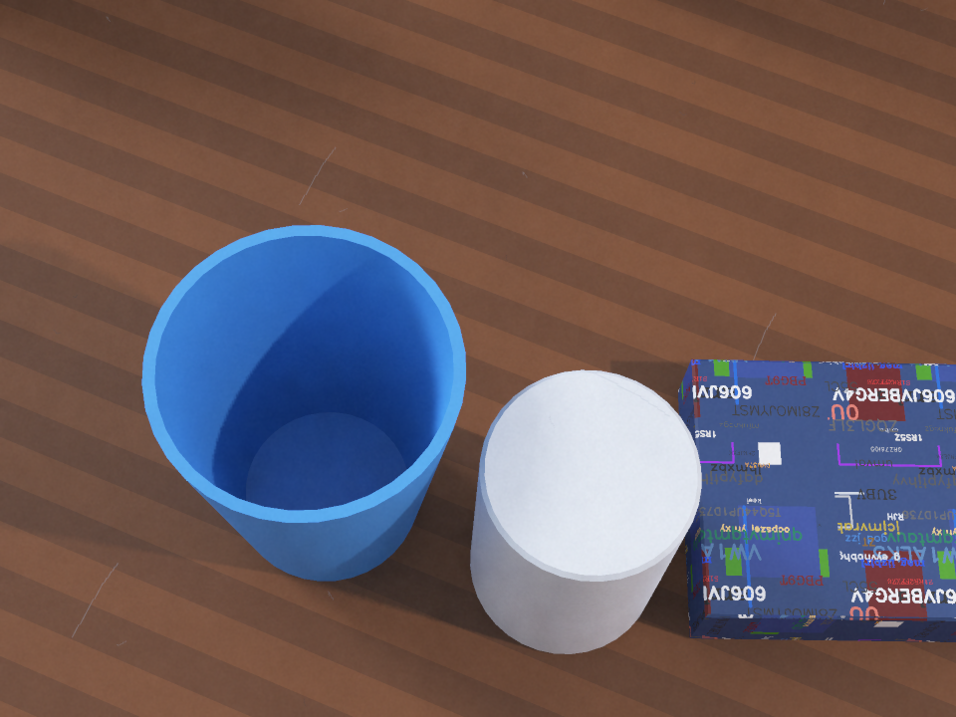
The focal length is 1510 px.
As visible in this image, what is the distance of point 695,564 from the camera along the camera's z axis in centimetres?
42.6

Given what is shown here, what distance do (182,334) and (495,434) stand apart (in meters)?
0.082

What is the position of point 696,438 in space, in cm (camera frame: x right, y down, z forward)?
(6.2, 2.3, 43.0)

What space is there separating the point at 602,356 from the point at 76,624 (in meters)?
0.176

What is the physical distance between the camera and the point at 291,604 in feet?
1.425

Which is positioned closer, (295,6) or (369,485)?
(369,485)

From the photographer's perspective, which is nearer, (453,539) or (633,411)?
(633,411)

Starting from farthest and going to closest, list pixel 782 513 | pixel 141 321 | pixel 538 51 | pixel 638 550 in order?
pixel 538 51, pixel 141 321, pixel 782 513, pixel 638 550

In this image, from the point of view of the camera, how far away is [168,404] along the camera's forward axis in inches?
14.46

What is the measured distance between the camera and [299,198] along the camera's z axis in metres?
0.487

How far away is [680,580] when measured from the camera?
441mm

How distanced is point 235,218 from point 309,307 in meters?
0.092

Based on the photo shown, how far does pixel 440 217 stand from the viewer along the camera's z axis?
48.6cm

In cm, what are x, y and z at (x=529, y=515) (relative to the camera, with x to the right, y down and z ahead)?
(1.2, 3.8, 36.1)

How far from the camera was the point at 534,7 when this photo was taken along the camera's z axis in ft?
1.703

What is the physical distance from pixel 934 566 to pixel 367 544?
157 mm

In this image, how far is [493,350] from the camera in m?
0.468

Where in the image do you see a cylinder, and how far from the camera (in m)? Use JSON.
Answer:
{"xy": [580, 508], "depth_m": 0.362}
